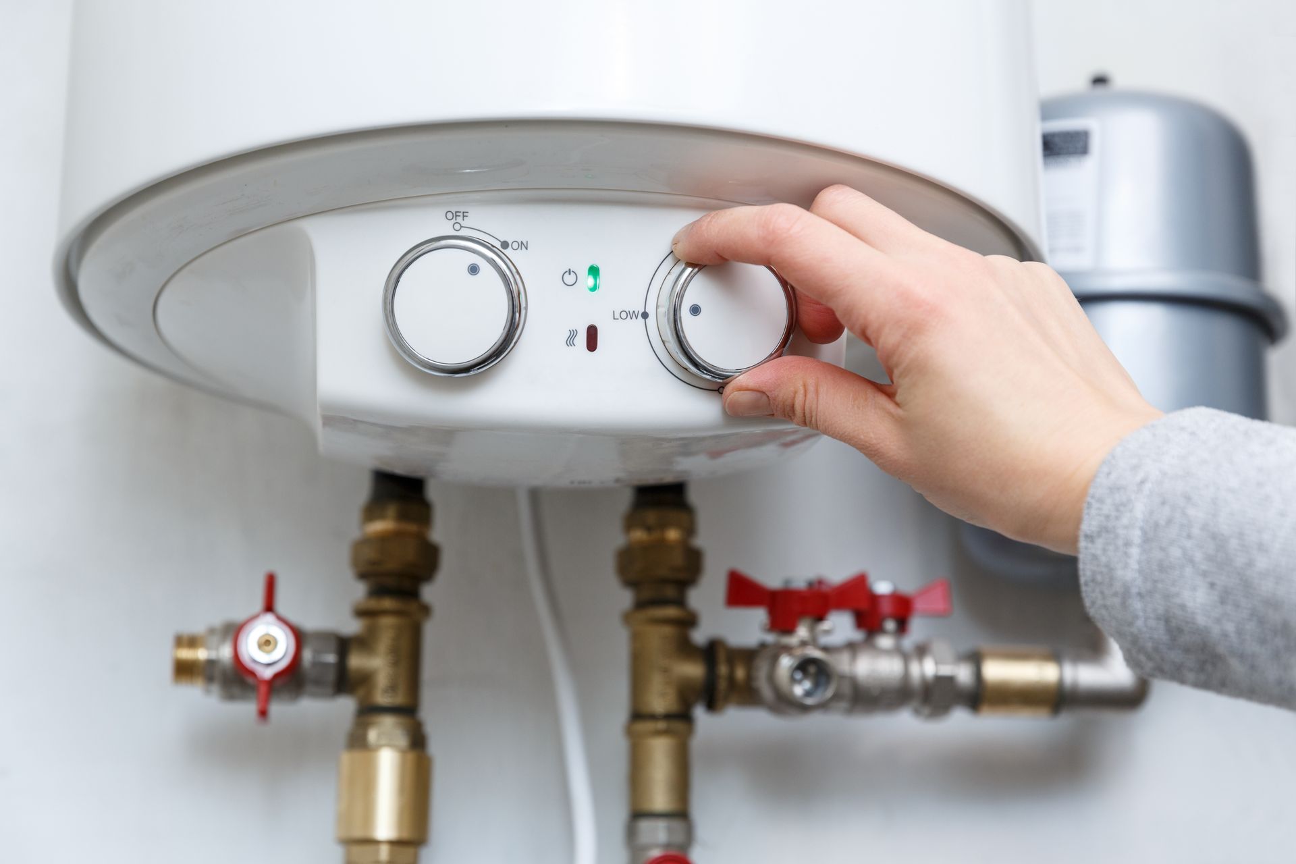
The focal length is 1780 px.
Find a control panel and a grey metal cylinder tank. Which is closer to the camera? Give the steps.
Control panel: at (497, 335), depth ≈ 59.6 cm
Grey metal cylinder tank: at (1153, 258), depth ≈ 79.2 cm
Depths: 59.6 < 79.2
Closer: control panel
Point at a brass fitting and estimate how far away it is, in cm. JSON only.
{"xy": [1019, 682], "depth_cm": 80.9}
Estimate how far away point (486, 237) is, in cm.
60.8
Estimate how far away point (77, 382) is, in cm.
85.8
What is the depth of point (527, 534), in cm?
85.1
